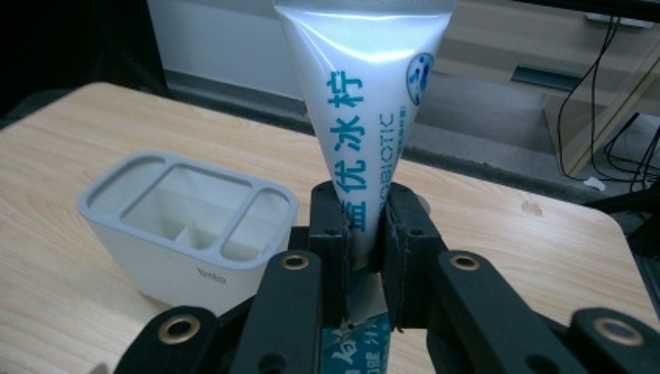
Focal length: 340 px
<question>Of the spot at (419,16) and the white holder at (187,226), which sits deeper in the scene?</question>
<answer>The white holder at (187,226).</answer>
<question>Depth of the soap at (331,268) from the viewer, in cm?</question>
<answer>I don't see the soap anywhere in the frame.</answer>
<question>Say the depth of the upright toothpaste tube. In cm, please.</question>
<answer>7.4 cm.</answer>
